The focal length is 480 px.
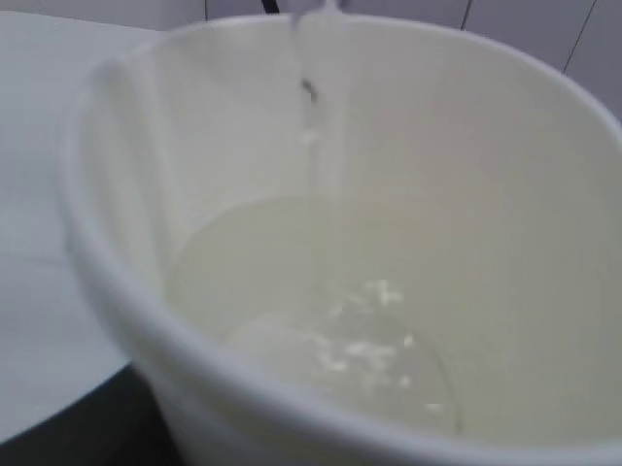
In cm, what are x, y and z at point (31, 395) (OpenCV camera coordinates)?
(-14.1, 9.0, 24.3)

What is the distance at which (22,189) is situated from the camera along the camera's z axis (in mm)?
369

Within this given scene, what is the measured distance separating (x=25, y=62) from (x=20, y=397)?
44.2cm

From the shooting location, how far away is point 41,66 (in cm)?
54.4

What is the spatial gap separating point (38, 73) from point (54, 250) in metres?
0.30

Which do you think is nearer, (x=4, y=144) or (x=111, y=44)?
(x=4, y=144)

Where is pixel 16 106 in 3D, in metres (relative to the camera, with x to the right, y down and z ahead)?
(-0.286, -0.108, 0.467)

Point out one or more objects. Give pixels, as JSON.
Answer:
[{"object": "paper cup", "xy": [466, 194]}]

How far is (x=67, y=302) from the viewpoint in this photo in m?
0.29

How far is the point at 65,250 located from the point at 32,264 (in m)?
0.02

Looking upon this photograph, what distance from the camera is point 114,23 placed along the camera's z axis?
68.1 cm

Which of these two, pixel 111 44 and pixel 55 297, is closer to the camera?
pixel 55 297

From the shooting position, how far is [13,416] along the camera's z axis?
233 mm

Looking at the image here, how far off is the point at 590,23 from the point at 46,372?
0.80 meters

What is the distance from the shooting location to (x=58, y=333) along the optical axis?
27.3 centimetres

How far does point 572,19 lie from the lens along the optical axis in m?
0.72

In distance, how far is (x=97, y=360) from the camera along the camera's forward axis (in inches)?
10.31
